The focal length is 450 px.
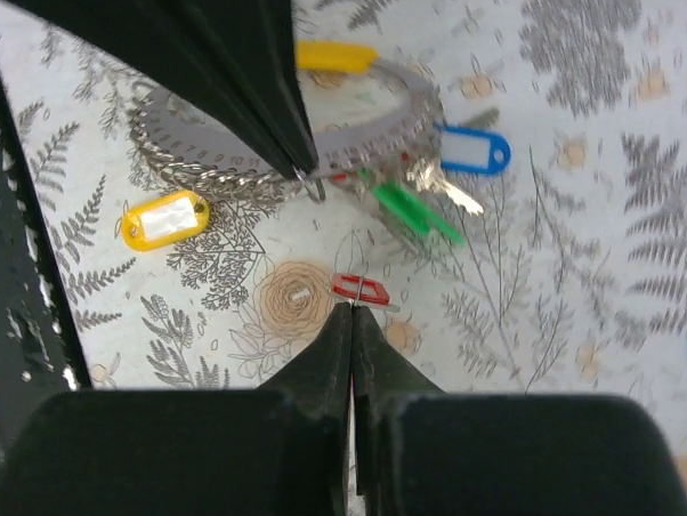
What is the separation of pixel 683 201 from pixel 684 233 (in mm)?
17

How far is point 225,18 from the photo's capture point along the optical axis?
95 mm

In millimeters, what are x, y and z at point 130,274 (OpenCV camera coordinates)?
(-104, 8, 220)

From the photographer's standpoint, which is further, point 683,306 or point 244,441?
point 683,306

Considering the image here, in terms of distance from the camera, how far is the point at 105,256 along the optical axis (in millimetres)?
220

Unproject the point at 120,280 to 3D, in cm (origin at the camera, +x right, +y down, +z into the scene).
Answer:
(-10.9, 1.1, 22.0)

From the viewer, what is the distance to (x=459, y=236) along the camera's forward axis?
227mm

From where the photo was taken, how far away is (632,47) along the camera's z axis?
0.231m

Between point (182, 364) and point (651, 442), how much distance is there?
0.219m

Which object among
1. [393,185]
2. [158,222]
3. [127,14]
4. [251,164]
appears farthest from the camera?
[158,222]

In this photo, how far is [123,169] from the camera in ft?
0.724

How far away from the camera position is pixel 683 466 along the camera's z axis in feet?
0.756

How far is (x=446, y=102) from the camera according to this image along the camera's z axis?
22.8 centimetres

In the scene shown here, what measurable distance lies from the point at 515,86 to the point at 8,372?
0.950 ft

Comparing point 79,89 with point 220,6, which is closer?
point 220,6

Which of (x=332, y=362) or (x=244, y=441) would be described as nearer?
(x=244, y=441)

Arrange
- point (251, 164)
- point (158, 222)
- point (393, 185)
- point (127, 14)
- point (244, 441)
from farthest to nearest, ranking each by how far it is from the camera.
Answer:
point (158, 222)
point (393, 185)
point (251, 164)
point (127, 14)
point (244, 441)

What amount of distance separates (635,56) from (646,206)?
0.262 feet

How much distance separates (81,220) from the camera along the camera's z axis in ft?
0.721

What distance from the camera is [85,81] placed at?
0.220m

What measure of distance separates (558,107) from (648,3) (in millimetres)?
76

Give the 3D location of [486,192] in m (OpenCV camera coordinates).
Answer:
(0.074, -0.034, 0.228)

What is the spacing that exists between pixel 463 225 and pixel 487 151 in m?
0.040
